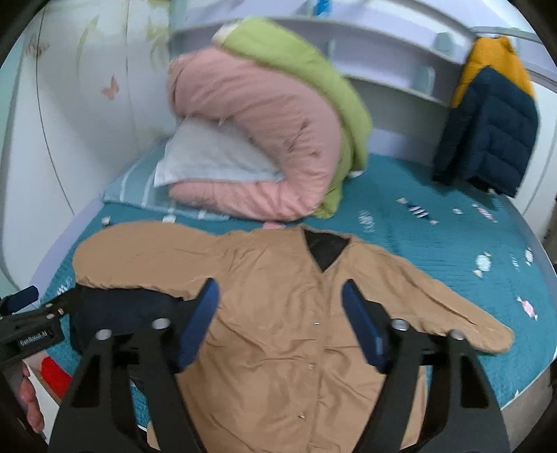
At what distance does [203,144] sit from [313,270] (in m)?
0.422

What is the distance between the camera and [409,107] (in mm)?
811

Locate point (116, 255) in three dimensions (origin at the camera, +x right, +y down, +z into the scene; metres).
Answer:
(-0.320, 0.056, 0.330)

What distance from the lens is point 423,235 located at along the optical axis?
0.578m

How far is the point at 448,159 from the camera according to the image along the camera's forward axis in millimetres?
651

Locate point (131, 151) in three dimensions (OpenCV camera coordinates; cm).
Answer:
(-60.1, -30.7, 68.5)

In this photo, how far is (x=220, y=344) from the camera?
312 mm

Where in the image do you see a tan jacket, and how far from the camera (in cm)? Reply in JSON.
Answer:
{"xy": [279, 314], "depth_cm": 37.1}

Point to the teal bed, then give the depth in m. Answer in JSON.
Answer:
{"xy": [435, 244], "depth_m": 0.548}

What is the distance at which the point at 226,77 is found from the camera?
0.422 metres

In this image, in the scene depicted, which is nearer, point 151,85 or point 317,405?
point 317,405

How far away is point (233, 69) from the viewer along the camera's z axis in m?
0.419

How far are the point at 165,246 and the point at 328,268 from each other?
348mm

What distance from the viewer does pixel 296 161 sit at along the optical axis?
0.492 meters

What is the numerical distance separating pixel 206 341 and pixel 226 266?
0.526 feet

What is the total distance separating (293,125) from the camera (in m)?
0.452

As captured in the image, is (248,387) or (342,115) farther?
(342,115)

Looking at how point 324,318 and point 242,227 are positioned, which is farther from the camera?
point 242,227

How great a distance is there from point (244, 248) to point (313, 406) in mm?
355
